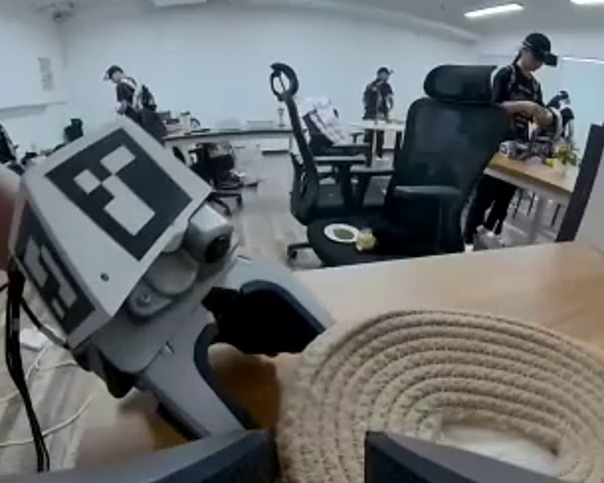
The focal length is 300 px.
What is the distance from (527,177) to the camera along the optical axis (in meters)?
1.157

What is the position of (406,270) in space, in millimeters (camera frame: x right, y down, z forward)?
(137, 35, 375)

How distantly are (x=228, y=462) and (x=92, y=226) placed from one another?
109 mm

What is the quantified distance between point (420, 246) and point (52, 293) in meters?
1.102

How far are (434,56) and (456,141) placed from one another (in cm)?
583.2

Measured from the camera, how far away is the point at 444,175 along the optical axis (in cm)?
115.5

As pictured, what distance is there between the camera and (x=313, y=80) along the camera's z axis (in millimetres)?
5230

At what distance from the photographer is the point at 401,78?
545.6cm

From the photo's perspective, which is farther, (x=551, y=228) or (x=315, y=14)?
(x=315, y=14)

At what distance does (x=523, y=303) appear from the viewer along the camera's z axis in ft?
1.010

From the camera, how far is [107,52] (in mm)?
4410

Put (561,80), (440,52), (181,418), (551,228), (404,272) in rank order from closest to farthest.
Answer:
(181,418)
(404,272)
(551,228)
(561,80)
(440,52)

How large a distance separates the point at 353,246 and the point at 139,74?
5.510 metres

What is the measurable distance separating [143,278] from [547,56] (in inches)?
89.18

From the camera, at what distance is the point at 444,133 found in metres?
1.169

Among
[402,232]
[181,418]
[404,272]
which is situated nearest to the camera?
[181,418]

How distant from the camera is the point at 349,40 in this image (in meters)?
5.078

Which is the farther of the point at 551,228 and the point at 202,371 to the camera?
the point at 551,228

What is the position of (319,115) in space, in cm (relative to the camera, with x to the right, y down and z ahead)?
(22.3, -165.0, 384.2)

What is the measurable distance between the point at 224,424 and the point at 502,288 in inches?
14.54

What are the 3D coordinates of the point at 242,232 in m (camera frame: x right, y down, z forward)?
(-0.498, -0.080, 2.497)

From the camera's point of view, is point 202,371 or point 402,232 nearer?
point 202,371

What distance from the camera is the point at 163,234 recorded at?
0.465ft
